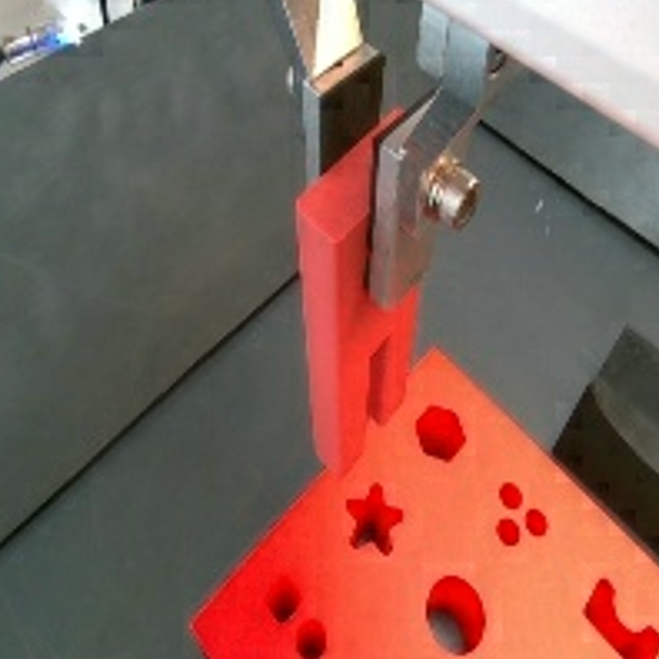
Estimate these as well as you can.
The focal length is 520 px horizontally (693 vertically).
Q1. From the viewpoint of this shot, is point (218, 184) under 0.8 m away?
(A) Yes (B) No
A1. (A)

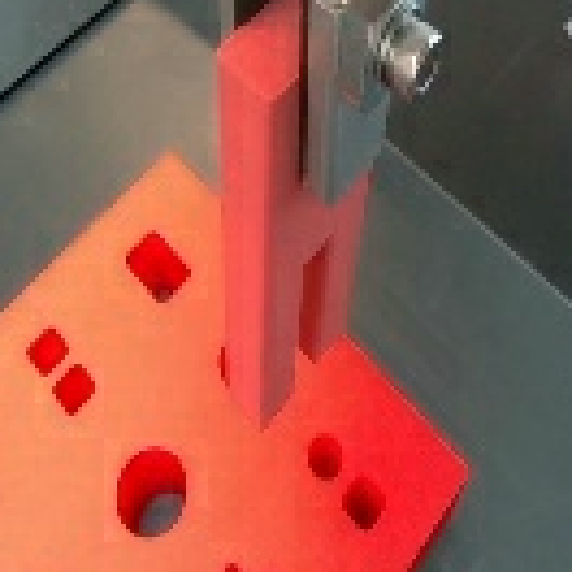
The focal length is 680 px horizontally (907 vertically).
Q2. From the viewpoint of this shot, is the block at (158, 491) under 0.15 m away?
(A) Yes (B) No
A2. (B)

